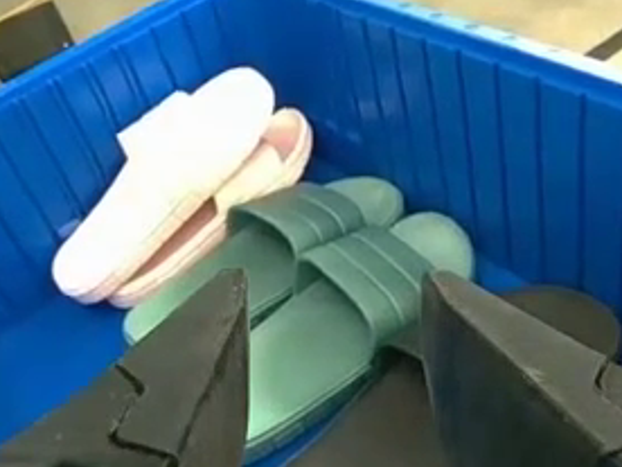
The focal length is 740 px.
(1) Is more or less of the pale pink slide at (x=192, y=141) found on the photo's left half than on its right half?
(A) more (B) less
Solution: A
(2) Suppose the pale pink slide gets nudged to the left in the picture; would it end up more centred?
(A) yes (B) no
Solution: B
